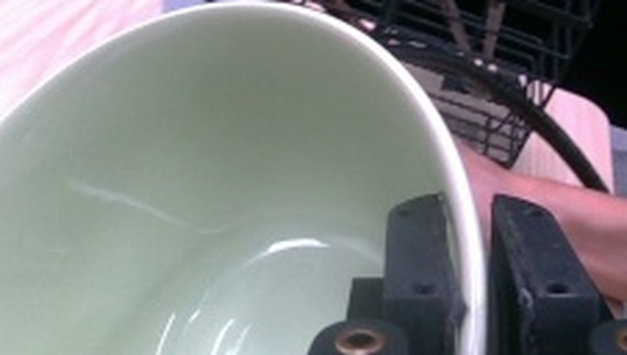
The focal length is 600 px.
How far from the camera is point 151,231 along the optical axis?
0.182m

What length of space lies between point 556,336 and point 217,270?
0.131m

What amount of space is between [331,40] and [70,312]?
0.337ft

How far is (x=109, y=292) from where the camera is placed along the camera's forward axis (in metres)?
0.176

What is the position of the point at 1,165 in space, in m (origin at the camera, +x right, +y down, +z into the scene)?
(-0.071, -0.003, 0.152)

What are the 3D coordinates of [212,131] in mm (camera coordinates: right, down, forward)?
(-27, -13, 175)

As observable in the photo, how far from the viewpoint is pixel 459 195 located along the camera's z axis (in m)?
0.091

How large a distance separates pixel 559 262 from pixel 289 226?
11.5cm

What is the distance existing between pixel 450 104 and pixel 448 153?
1.064 feet

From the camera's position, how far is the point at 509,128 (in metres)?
0.394

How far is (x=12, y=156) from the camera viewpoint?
15.3 centimetres

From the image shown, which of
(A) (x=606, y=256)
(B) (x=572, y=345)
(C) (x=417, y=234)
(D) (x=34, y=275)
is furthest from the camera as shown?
(A) (x=606, y=256)

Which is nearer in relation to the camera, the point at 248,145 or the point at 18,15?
the point at 248,145

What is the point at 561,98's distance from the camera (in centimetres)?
47.3

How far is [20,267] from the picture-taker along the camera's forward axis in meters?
0.159

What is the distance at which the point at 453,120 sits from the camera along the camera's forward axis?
400mm

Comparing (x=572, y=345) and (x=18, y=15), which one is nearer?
(x=572, y=345)

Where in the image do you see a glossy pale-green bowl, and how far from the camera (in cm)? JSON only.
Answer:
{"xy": [165, 278], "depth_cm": 18.4}
